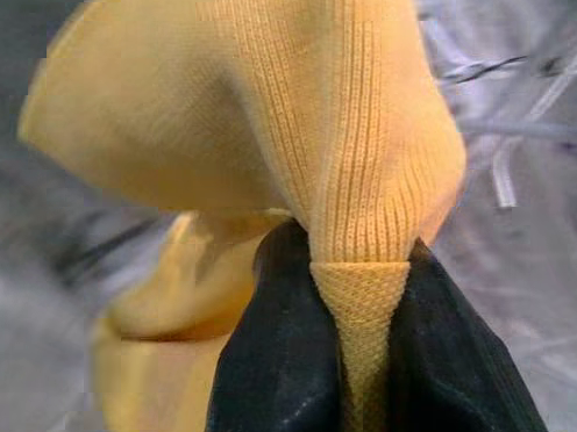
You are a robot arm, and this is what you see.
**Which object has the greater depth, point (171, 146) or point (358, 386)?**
point (171, 146)

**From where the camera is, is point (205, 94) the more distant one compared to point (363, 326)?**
yep

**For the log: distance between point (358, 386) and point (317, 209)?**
25 mm

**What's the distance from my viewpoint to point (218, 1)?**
78 mm

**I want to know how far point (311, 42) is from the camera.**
69 mm

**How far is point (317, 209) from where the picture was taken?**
67 mm

